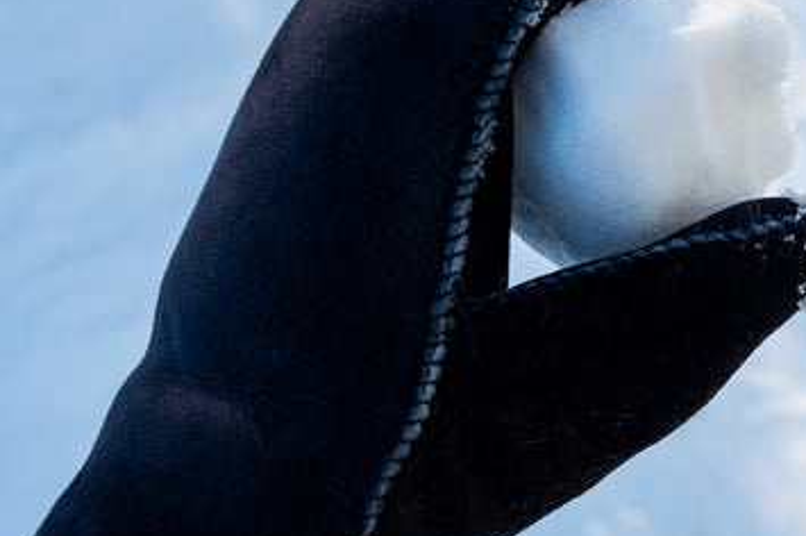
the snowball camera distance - 38.4 centimetres
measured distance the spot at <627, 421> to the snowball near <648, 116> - 5.9 centimetres
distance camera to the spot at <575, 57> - 38.6 centimetres
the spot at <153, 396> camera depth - 38.8 centimetres
